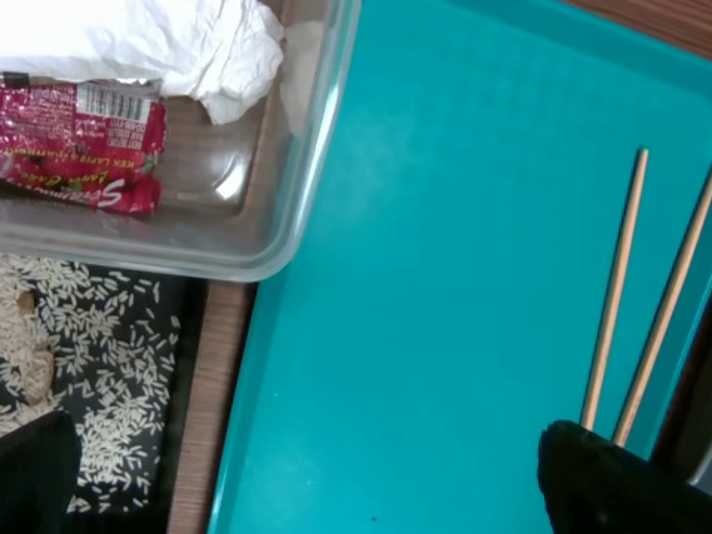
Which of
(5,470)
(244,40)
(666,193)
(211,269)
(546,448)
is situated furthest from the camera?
(666,193)

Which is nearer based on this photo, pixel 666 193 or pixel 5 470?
pixel 5 470

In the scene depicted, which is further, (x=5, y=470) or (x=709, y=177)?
(x=709, y=177)

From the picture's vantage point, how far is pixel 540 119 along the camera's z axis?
0.304 m

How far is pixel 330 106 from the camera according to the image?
0.170 m

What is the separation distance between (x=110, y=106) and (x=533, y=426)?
0.330 m

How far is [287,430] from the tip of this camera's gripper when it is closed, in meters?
0.210

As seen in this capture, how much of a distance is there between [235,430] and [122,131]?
0.575 ft

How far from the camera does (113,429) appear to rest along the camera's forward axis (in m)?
0.259

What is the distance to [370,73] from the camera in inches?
10.51

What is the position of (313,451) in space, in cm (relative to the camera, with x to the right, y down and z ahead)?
(-2.7, 11.6, 29.9)

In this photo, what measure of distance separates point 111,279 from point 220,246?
103 mm

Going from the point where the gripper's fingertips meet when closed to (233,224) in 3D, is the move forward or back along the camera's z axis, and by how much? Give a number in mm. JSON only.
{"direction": "forward", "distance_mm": 163}

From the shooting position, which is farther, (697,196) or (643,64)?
(697,196)

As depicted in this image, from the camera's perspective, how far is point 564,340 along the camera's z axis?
33.9 cm

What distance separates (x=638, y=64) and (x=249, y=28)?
244 millimetres

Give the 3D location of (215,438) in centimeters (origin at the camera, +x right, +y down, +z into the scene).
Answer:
(-8.3, 10.1, 27.7)

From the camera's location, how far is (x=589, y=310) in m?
0.341

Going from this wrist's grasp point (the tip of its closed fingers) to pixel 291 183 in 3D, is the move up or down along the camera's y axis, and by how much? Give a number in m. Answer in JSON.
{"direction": "up", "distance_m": 0.065}

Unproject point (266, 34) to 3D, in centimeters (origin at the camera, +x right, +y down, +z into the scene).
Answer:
(-4.2, -10.7, 21.9)

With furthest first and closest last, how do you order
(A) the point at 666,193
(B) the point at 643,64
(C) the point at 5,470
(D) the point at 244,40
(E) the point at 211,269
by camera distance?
(A) the point at 666,193
(B) the point at 643,64
(D) the point at 244,40
(E) the point at 211,269
(C) the point at 5,470

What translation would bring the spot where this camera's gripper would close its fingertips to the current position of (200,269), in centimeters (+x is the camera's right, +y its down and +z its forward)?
(-4.5, -3.3, 7.0)

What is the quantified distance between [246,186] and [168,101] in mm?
58

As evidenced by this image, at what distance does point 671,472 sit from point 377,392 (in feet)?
0.812

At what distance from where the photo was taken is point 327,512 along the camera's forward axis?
310mm

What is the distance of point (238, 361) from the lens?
0.272 metres

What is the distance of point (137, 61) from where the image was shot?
21.3 cm
